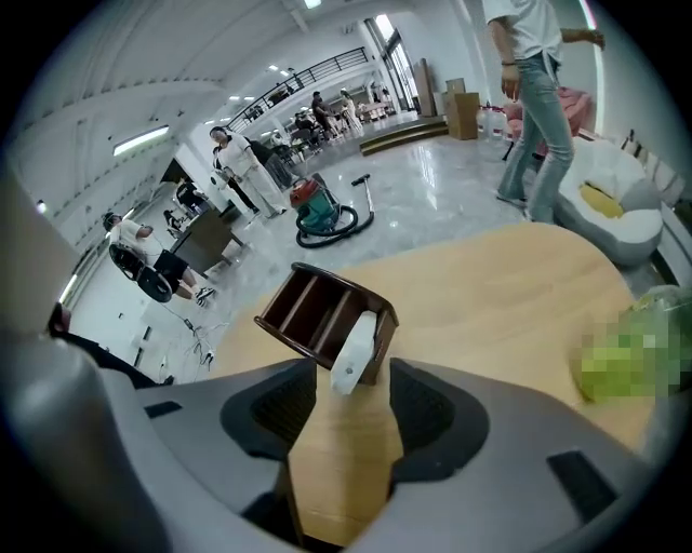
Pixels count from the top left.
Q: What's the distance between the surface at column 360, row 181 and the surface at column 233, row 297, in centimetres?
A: around 189.7 cm
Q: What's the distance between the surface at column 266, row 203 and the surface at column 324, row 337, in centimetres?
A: around 274.4 cm
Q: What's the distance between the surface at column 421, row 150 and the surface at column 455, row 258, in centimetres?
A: around 248.6 cm
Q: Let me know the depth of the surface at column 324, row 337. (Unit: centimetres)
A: around 18.0 cm
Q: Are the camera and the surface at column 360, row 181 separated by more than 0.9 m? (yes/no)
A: yes
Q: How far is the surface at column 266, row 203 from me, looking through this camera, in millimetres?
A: around 2283 mm
